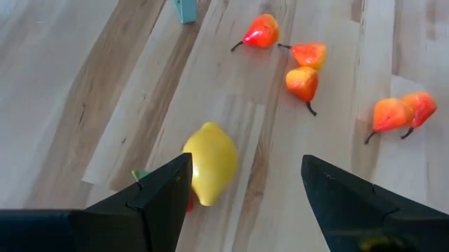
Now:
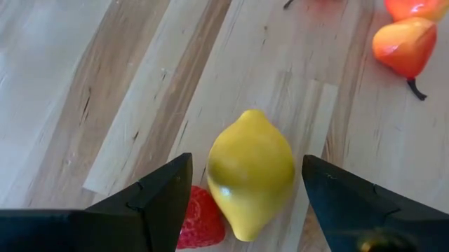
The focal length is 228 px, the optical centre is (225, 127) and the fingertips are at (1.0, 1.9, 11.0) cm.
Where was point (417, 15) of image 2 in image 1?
[308, 64]
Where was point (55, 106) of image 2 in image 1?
[54, 116]
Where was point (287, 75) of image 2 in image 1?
[233, 97]
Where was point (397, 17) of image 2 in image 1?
[299, 64]
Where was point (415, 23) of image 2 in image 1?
[306, 71]
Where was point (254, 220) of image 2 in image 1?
[214, 189]
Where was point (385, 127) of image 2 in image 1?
[295, 133]
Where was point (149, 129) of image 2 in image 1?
[134, 136]
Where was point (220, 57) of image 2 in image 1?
[187, 84]
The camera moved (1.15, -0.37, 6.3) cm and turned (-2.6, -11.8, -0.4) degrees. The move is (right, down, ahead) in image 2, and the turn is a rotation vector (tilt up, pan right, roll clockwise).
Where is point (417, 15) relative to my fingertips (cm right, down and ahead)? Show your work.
Same point in image 1: (308, 64)
Lens distortion: small
Corrected for the turn = (308, 64) rotated by (2.6, 11.8, 0.4) degrees = (369, 46)
Shift in x = 369 - 417 = -48 px
Pixels from centre = 369 - 225 = 144 px
Depth = (focal length × move right - pixels from centre × move ahead) / shift = (228 × 1.15 - 144 × 6.3) / (-48) = (262.2 - 907.2) / (-48) = -645 / (-48) = 13.4 cm
Right of the camera ≈ 11.4 cm
Down from the camera ≈ -6.7 cm
From the fingertips = (right, down, depth) - fingertips = (11.4, -6.7, 13.4) - (1.0, 1.9, 11.0) = (10.4, -8.6, 2.4) cm
Between the fingers? no
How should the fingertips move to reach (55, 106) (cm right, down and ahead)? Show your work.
Same point in image 1: (54, 116)
Lens distortion: small
Corrected for the turn = (54, 116) rotated by (2.6, 11.8, 0.4) degrees = (118, 107)
Shift in x = 118 - 55 = 63 px
Pixels from centre = 118 - 225 = -107 px
Depth = (focal length × move right - pixels from centre × move ahead) / shift = (228 × 1.15 - (-107) × 6.3) / 63 = (262.2 - (-674.1)) / 63 = 936.3 / 63 = 14.9 cm
Right of the camera ≈ -11.3 cm
Down from the camera ≈ -1.4 cm
From the fingertips = (right, down, depth) - fingertips = (-11.3, -1.4, 14.9) - (1.0, 1.9, 11.0) = (-12.3, -3.3, 3.9) cm
Between the fingers? no
